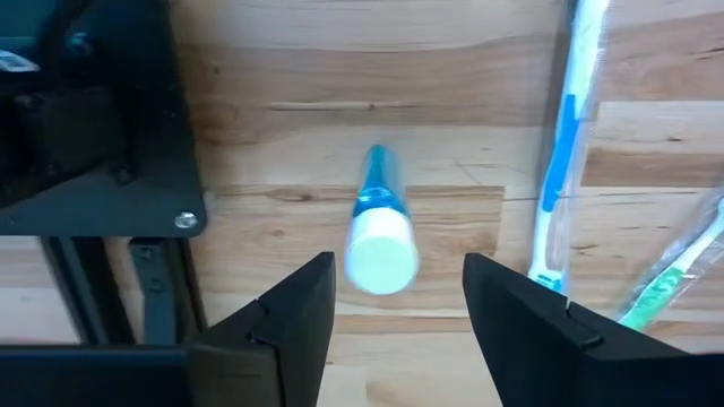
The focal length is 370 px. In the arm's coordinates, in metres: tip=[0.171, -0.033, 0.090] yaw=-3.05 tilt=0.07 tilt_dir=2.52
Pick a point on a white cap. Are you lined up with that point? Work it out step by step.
White cap: at (380, 253)
Spot straight below the gripper: (395, 258)
Gap right in the picture ≈ -0.004 m
Gap up in the picture ≈ 0.001 m
Picture right, in the arm's axes = (cos(yaw), sin(yaw)) = (cos(-3.05), sin(-3.05)) = (-0.996, -0.091)
Picture up, in the arm's axes = (-sin(yaw), cos(yaw)) = (0.091, -0.996)
Move = gap right × picture right + gap up × picture up = -0.004 × (-0.996, -0.091) + 0.001 × (0.091, -0.996) = (0.004, -0.001) m
New position = tip + move = (0.171, -0.033) + (0.004, -0.001) = (0.175, -0.034) m
Distance to move = √(0.004² + (-0.001)²) = 0.004 m
Lined up (within 0.02 m)? 0.004 < 0.02, so yes
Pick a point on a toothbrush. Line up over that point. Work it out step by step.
Toothbrush: at (657, 295)
Spot straight below the gripper: (395, 258)
Gap right in the picture ≈ 0.168 m
Gap up in the picture ≈ -0.074 m
Picture right, in the arm's axes = (cos(yaw), sin(yaw)) = (cos(-3.05), sin(-3.05)) = (-0.996, -0.091)
Picture up, in the arm's axes = (-sin(yaw), cos(yaw)) = (0.091, -0.996)
Move = gap right × picture right + gap up × picture up = 0.168 × (-0.996, -0.091) + (-0.074) × (0.091, -0.996) = (-0.174, 0.058) m
New position = tip + move = (0.171, -0.033) + (-0.174, 0.058) = (-0.003, 0.025) m
Distance to move = √((-0.174)² + 0.058²) = 0.183 m
Lined up already (within 0.02 m)? 0.183 ≥ 0.02, so no
